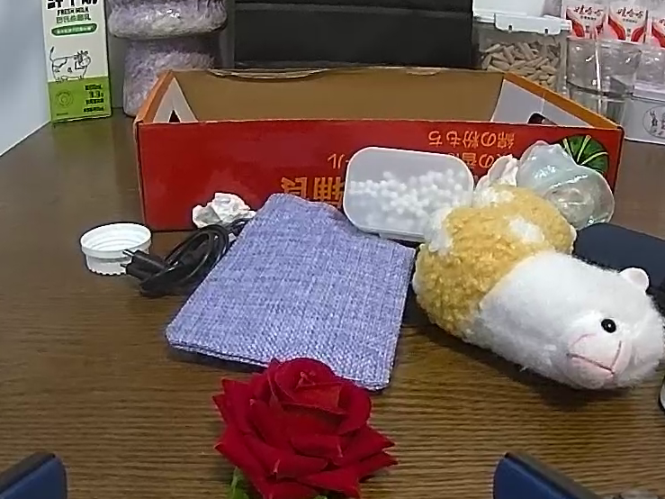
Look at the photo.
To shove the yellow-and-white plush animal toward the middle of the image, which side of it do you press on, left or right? Right
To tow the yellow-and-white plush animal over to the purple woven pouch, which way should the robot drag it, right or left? Left
